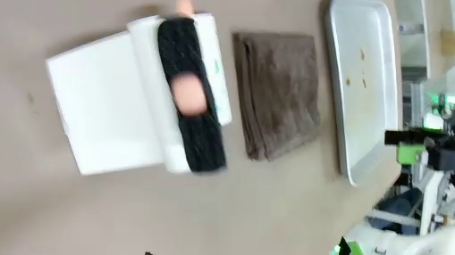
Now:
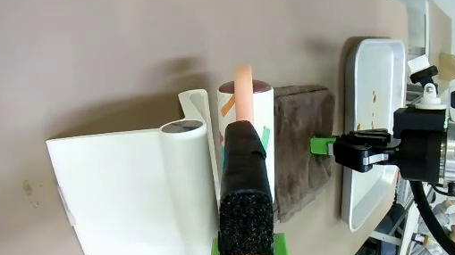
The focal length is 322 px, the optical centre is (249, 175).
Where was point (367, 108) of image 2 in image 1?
[356, 65]
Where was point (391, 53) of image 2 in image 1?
[374, 13]
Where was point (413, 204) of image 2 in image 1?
[429, 182]
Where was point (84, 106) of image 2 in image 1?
[78, 37]
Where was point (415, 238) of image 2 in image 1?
[434, 219]
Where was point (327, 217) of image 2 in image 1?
[325, 172]
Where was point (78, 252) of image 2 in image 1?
[71, 163]
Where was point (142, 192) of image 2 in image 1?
[121, 89]
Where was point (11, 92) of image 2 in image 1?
[20, 25]
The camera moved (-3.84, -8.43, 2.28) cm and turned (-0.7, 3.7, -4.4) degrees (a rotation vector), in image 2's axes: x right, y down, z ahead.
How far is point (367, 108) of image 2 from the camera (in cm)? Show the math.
Same point in image 1: (356, 65)
Lens distortion: too large to triangulate
Depth by eye: about 58.7 cm
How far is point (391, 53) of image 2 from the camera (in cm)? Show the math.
Same point in image 1: (374, 13)
Lens distortion: too large to triangulate
Depth by eye: about 63.8 cm
